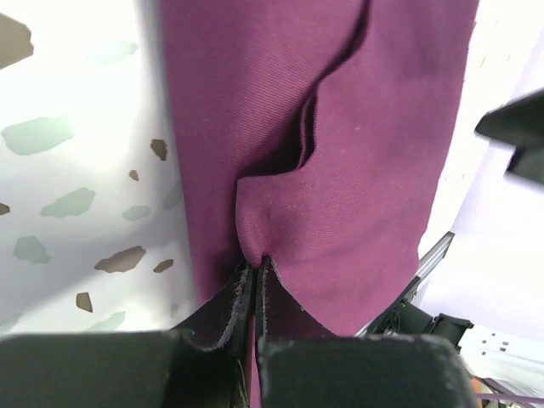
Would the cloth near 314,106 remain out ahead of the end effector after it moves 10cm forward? No
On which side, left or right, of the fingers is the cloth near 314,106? My answer: right.
